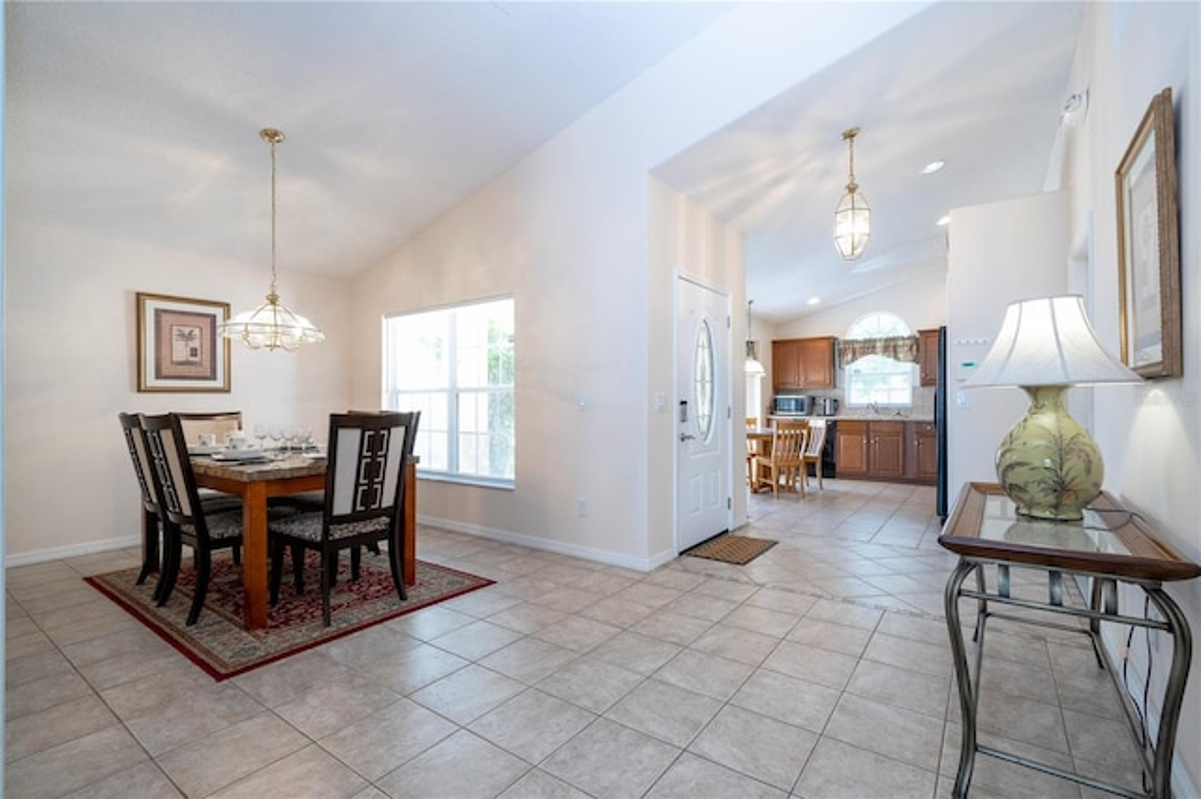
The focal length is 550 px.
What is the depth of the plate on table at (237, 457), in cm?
319.0
